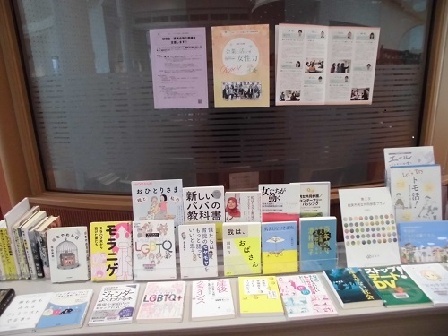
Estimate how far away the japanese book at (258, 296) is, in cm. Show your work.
Endpoints: (238, 296), (281, 296)
Actual size ≈ 14.3 cm
Size in pixels = 281 − 238 = 43 px
Focal length ≈ 340 px
Distance = focal length × actual size / size in pixels = 340 × 14.3 / 43 = 113.1 cm
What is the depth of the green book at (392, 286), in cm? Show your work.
Endpoints: (361, 269), (431, 302)
Actual size ≈ 26.3 cm
Size in pixels = √((431 − 361)² + (302 − 269)²) = 77 px
Distance = focal length × actual size / size in pixels = 340 × 26.3 / 77 = 116.1 cm
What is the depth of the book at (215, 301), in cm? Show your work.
Endpoints: (191, 299), (233, 299)
Actual size ≈ 13.7 cm
Size in pixels = 233 − 191 = 42 px
Distance = focal length × actual size / size in pixels = 340 × 13.7 / 42 = 110.9 cm
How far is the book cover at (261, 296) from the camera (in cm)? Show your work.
Endpoints: (238, 296), (280, 296)
Actual size ≈ 14.2 cm
Size in pixels = 280 − 238 = 42 px
Distance = focal length × actual size / size in pixels = 340 × 14.2 / 42 = 115.0 cm
